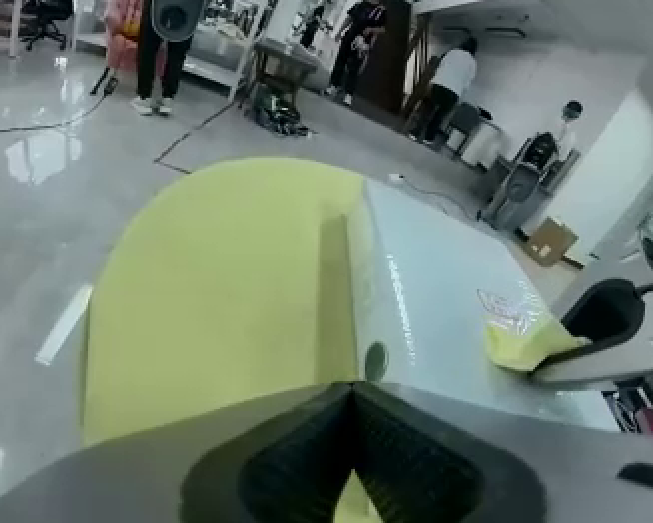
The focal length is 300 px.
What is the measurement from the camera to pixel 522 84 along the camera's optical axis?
11.621 ft

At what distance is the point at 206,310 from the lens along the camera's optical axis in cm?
19.9

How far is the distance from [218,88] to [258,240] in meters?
3.40

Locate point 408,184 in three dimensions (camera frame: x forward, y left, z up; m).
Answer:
(2.953, -0.841, 0.790)

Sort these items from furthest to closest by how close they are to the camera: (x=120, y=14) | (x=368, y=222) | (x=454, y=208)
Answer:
(x=454, y=208), (x=120, y=14), (x=368, y=222)

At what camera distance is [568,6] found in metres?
2.08

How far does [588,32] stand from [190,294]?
4731 millimetres

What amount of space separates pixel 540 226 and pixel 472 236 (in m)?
3.48

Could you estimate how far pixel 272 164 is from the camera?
0.40 m

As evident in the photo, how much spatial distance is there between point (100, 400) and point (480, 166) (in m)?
4.98

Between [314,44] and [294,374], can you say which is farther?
[314,44]

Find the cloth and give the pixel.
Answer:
(522, 344)

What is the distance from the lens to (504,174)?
11.476 ft

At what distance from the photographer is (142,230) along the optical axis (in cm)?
21.9

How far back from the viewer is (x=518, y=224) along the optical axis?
341.2 cm

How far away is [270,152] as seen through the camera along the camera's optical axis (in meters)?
2.20

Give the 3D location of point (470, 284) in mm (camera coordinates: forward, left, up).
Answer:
(262, -133, -23)

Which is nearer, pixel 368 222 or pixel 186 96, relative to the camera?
pixel 368 222
